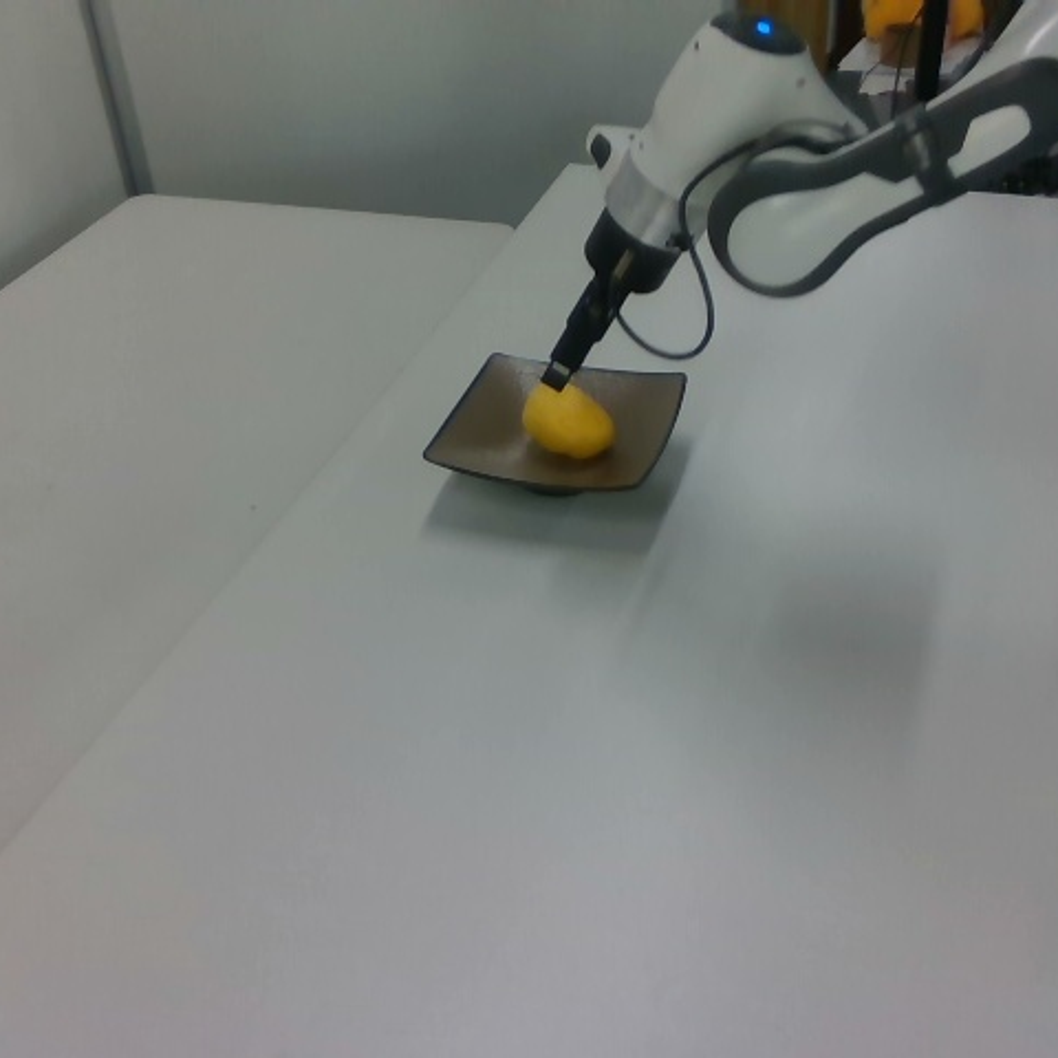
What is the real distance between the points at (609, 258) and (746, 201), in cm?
18.4
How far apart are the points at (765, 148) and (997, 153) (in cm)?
16.8
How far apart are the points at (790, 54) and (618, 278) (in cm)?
22.7
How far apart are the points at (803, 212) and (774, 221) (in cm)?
2.0
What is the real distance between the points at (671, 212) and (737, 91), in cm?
11.1
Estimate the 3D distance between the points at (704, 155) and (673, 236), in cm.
7.7
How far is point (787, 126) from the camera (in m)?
0.996
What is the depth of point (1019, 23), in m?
0.872
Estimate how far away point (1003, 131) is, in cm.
86.4
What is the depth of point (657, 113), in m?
1.021
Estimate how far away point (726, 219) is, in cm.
95.3
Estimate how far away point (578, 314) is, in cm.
110.8
